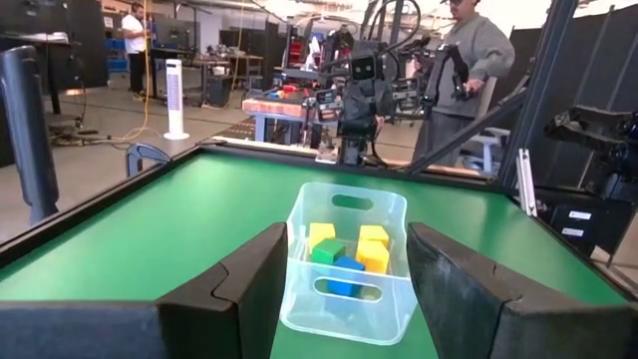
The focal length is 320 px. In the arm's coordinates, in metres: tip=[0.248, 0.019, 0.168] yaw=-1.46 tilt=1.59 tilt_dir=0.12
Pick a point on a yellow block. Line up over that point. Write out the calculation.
Yellow block: at (373, 254)
Going straight down, the gripper lands: below the image
Gap right in the image ≈ 0.063 m
Gap up in the image ≈ 0.231 m
Image right, in the arm's axes = (cos(yaw), sin(yaw)) = (cos(-1.46), sin(-1.46)) = (0.111, -0.994)
Image up, in the arm's axes = (-sin(yaw), cos(yaw)) = (0.994, 0.111)
Move = gap right × image right + gap up × image up = 0.063 × (0.111, -0.994) + 0.231 × (0.994, 0.111) = (0.237, -0.037) m
Target = tip + move = (0.248, 0.019) + (0.237, -0.037) = (0.485, -0.018) m
Distance to move = √(0.237² + (-0.037)²) = 0.240 m
Lined up before moving (within 0.02 m)? 0.240 ≥ 0.02, so no
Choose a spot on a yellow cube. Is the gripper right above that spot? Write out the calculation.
Yellow cube: at (371, 232)
Going straight down, the gripper lands: below the image
Gap right in the image ≈ 0.068 m
Gap up in the image ≈ 0.285 m
Image right, in the arm's axes = (cos(yaw), sin(yaw)) = (cos(-1.46), sin(-1.46)) = (0.111, -0.994)
Image up, in the arm's axes = (-sin(yaw), cos(yaw)) = (0.994, 0.111)
Move = gap right × image right + gap up × image up = 0.068 × (0.111, -0.994) + 0.285 × (0.994, 0.111) = (0.291, -0.036) m
Target = tip + move = (0.248, 0.019) + (0.291, -0.036) = (0.539, -0.017) m
Distance to move = √(0.291² + (-0.036)²) = 0.293 m
Lined up (within 0.02 m)? 0.293 ≥ 0.02, so no
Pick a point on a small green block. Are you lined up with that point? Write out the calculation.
Small green block: at (329, 249)
Going straight down, the gripper lands: below the image
Gap right in the image ≈ 0.011 m
Gap up in the image ≈ 0.230 m
Image right, in the arm's axes = (cos(yaw), sin(yaw)) = (cos(-1.46), sin(-1.46)) = (0.111, -0.994)
Image up, in the arm's axes = (-sin(yaw), cos(yaw)) = (0.994, 0.111)
Move = gap right × image right + gap up × image up = 0.011 × (0.111, -0.994) + 0.230 × (0.994, 0.111) = (0.230, 0.015) m
Target = tip + move = (0.248, 0.019) + (0.230, 0.015) = (0.478, 0.034) m
Distance to move = √(0.230² + 0.015²) = 0.230 m
Lined up (within 0.02 m)? 0.230 ≥ 0.02, so no
